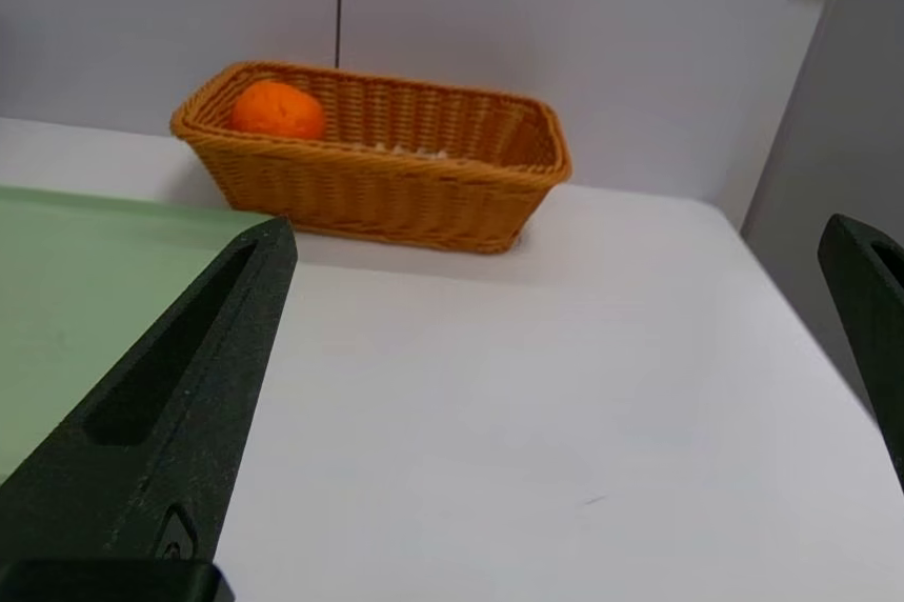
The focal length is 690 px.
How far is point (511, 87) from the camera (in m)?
0.652
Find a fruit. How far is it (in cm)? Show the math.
Location: (275, 112)
Endpoints: (233, 103), (325, 114)
Size in pixels = √((325 − 233)² + (114 − 103)²) = 93 px
Real size ≈ 7.0 cm
Depth = focal length × real size / size in pixels = 690 × 7.0 / 93 = 51.9 cm
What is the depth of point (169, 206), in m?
0.514
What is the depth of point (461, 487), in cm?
34.4
